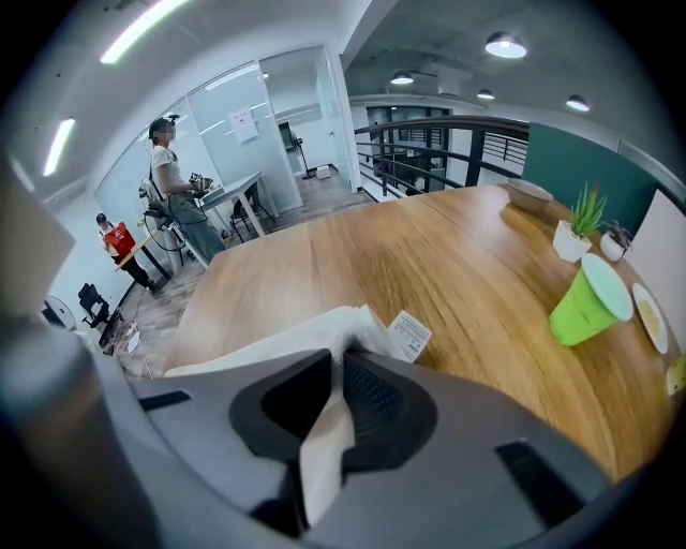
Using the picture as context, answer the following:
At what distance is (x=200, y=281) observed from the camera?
0.269 meters

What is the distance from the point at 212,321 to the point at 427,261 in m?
0.298

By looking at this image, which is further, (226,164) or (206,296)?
(226,164)

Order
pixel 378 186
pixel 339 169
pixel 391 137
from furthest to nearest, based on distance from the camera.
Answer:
pixel 391 137, pixel 339 169, pixel 378 186

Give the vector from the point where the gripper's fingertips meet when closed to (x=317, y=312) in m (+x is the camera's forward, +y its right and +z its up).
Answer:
(0.059, -0.017, 0.008)

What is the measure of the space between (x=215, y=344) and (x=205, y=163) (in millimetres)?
3039

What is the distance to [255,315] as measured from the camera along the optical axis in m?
0.180

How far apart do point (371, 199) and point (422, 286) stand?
7.690 ft

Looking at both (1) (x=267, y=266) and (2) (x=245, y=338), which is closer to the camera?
(2) (x=245, y=338)

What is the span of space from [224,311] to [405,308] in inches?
9.16

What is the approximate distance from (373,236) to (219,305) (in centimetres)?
25.7

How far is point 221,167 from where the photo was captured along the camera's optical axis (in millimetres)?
1855

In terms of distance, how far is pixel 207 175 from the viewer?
1.885m

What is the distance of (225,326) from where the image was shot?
0.580ft

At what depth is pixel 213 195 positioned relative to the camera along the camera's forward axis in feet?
4.431

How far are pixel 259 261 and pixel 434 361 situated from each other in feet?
0.919

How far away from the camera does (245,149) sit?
1.792 metres

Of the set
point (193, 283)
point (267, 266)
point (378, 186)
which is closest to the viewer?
point (267, 266)

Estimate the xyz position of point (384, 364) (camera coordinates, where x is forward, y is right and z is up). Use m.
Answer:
(0.081, 0.024, -0.052)

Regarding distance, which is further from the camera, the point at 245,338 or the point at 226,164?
the point at 226,164

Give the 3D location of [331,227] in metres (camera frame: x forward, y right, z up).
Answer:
(0.286, -0.016, 0.077)

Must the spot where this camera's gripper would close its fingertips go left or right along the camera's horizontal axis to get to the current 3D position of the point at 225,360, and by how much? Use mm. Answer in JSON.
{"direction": "left", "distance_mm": 119}

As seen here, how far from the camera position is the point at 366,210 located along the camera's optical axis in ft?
1.014

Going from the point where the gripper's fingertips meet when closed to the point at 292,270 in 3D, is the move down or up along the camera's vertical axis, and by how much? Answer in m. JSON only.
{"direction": "up", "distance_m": 0.052}

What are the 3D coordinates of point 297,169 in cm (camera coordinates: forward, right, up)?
(404.2, -120.6, 282.0)

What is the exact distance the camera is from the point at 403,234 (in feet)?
0.756

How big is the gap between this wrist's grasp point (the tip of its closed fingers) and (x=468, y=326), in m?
0.123
